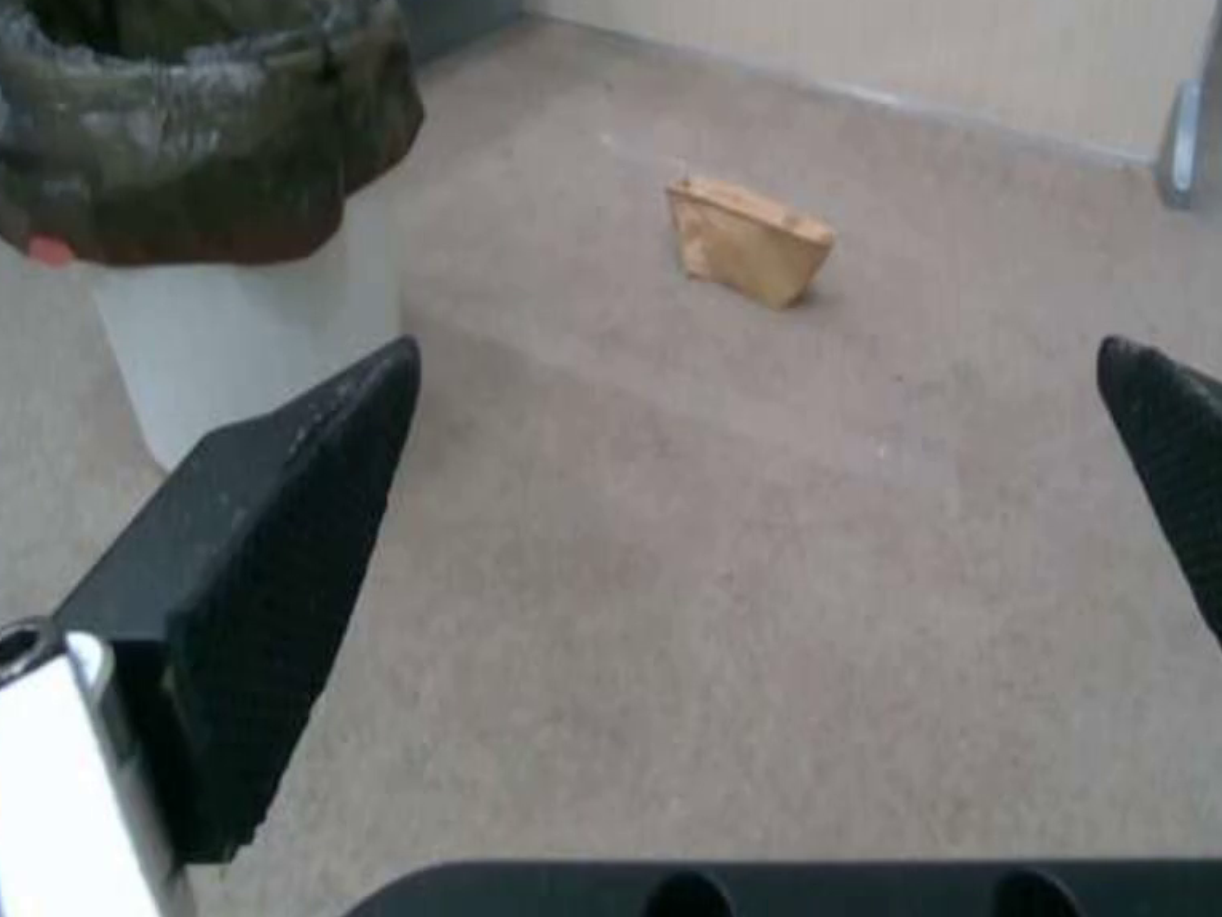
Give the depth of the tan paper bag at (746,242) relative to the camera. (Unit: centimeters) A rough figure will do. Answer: 87 centimeters
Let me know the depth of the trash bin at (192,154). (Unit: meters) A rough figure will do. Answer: 0.47 meters
